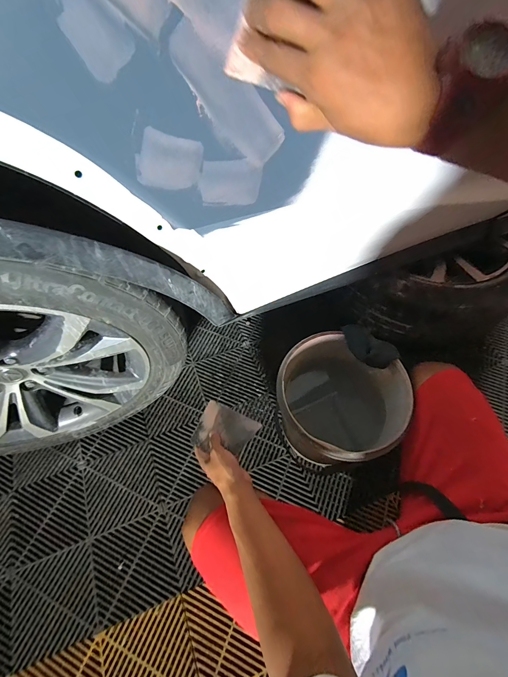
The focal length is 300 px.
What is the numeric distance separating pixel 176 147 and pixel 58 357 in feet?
1.619

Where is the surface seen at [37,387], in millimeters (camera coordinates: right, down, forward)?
(-518, 116, 714)

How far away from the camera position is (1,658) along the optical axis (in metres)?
0.696

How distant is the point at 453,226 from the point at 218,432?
0.640 meters

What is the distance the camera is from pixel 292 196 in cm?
43.5

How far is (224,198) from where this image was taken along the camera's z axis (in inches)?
15.68

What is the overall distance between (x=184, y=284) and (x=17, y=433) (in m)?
0.666

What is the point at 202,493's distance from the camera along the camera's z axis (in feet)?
1.824

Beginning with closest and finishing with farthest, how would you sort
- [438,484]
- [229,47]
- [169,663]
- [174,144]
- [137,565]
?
[229,47]
[174,144]
[438,484]
[169,663]
[137,565]

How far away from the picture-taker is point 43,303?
0.456m

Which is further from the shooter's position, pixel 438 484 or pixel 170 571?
pixel 170 571

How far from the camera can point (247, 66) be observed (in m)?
0.280

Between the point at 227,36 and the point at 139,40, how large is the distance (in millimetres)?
78

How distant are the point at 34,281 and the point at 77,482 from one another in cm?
70.8

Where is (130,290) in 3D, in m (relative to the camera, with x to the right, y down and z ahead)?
(-0.215, -0.084, 0.519)

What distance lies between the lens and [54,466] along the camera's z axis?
0.899 metres

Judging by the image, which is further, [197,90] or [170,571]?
[170,571]

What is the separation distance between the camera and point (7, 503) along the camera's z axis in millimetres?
859

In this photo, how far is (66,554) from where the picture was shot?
790 mm

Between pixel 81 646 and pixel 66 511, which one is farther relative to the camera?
pixel 66 511

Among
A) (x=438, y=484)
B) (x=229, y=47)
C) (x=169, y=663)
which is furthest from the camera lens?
(x=169, y=663)

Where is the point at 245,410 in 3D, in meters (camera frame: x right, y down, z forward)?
(-0.029, 0.234, 0.976)

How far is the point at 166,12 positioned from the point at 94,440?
1.001m
